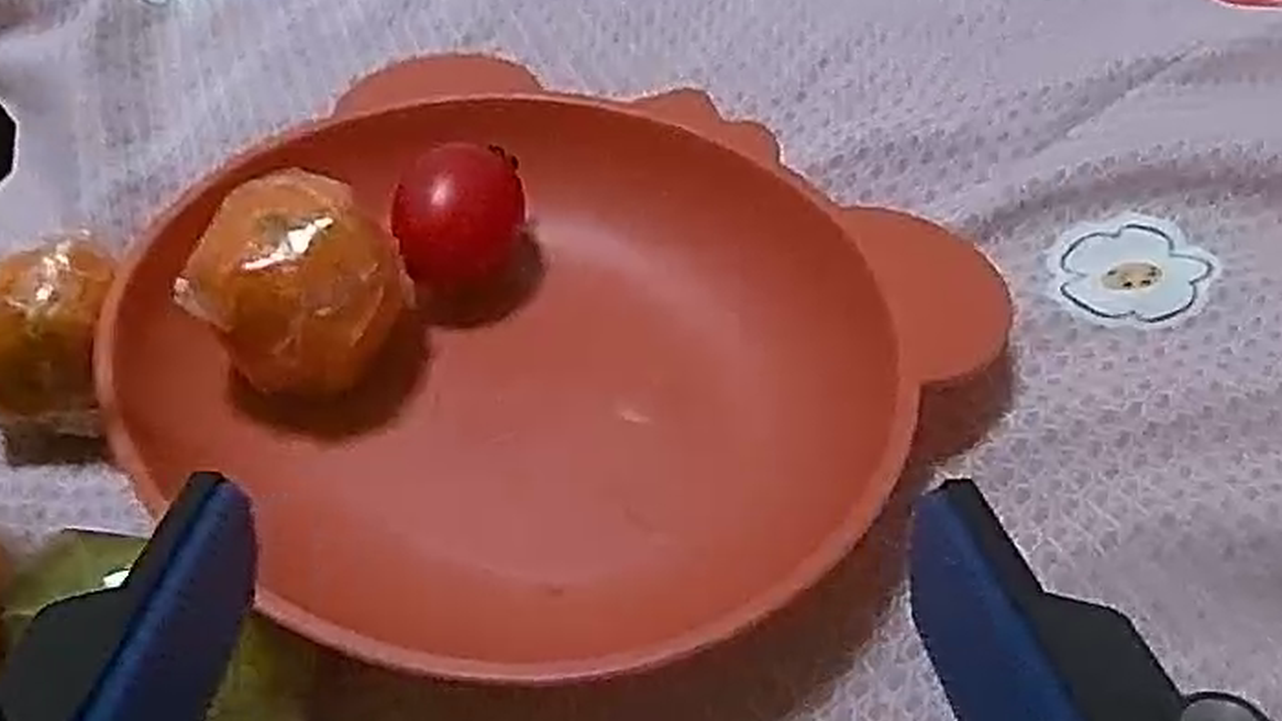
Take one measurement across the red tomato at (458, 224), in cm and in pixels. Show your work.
True size ≈ 3.0 cm
Opposite edges: (458, 144), (458, 287)
Apparent size = 287 - 144 = 143 px
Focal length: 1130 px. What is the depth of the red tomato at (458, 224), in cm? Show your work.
Distance from the camera = focal length × true size / apparent size = 1130 × 3.0 / 143 = 23.7 cm
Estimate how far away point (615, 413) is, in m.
0.206
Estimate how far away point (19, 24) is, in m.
0.293
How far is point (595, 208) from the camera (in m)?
0.238
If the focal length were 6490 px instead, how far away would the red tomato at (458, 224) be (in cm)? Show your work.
Distance from the camera = focal length × true size / apparent size = 6490 × 3.0 / 143 = 136.2 cm
